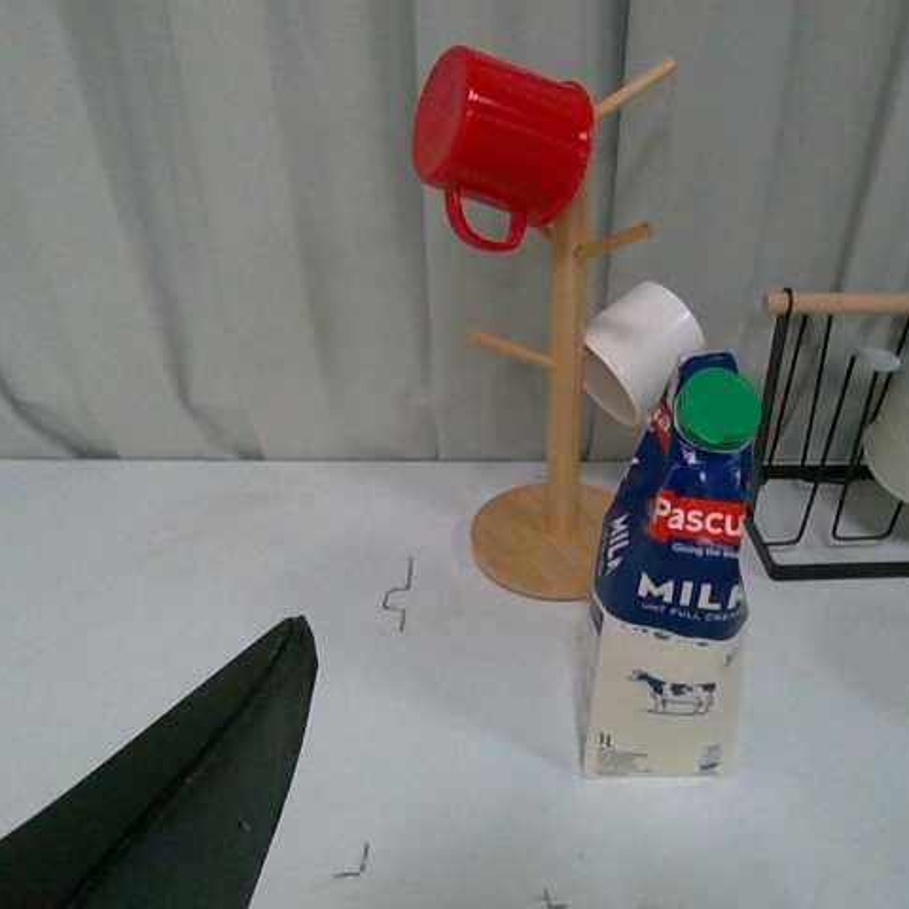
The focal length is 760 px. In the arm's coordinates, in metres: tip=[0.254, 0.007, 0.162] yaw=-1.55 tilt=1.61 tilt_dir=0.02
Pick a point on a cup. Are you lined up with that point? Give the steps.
Cup: pixel (500, 141)
Going straight down, the gripper lands: below the picture
Offset right in the picture ≈ -0.028 m
Offset up in the picture ≈ 0.308 m
Picture right, in the arm's axes = (cos(yaw), sin(yaw)) = (cos(-1.55), sin(-1.55)) = (0.021, -1.000)
Picture up, in the arm's axes = (-sin(yaw), cos(yaw)) = (1.000, 0.021)
Move = offset right · picture right + offset up · picture up = -0.028 · (0.021, -1.000) + 0.308 · (1.000, 0.021) = (0.307, 0.034) m
Target = tip + move = (0.254, 0.007) + (0.307, 0.034) = (0.561, 0.041) m
Length of the move = √(0.307² + 0.034²) = 0.309 m
Lined up (within 0.02 m)? 0.309 ≥ 0.02, so no
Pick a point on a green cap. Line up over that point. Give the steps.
Green cap: pixel (716, 402)
Going straight down, the gripper lands: below the picture
Offset right in the picture ≈ 0.060 m
Offset up in the picture ≈ 0.183 m
Picture right, in the arm's axes = (cos(yaw), sin(yaw)) = (cos(-1.55), sin(-1.55)) = (0.021, -1.000)
Picture up, in the arm's axes = (-sin(yaw), cos(yaw)) = (1.000, 0.021)
Move = offset right · picture right + offset up · picture up = 0.060 · (0.021, -1.000) + 0.183 · (1.000, 0.021) = (0.184, -0.056) m
Target = tip + move = (0.254, 0.007) + (0.184, -0.056) = (0.438, -0.049) m
Length of the move = √(0.184² + (-0.056)²) = 0.192 m
Lined up to begin with (within 0.02 m)? 0.192 ≥ 0.02, so no
